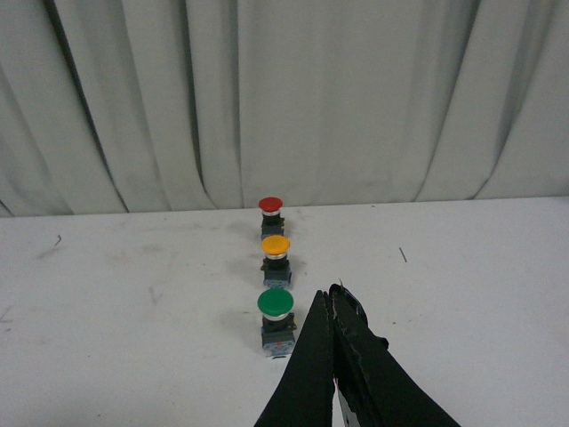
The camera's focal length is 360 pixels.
Distance from camera: which is greater, the surface at (525,376) or the surface at (399,213)?
(A) the surface at (525,376)
(B) the surface at (399,213)
B
How far does the surface at (195,362) lie from the point of view of this shot?
(A) 0.399 meters
(B) 0.259 meters
A
At what distance from the camera does the surface at (221,401) appear?
(A) 0.358 meters
(B) 0.216 meters
A
Along the viewing direction, how far away is the surface at (14,258)?
(A) 2.419 meters
(B) 0.582 meters
(C) 1.187 meters
B
the depth at the surface at (511,104)?
(A) 0.571 meters
(B) 0.328 meters
A
Estimate depth: the surface at (134,91).
(A) 1.130 meters
(B) 0.269 meters
(C) 0.551 meters
C
What distance separates the surface at (14,258) from the surface at (399,213)?
(A) 0.670 meters
(B) 0.380 meters
A
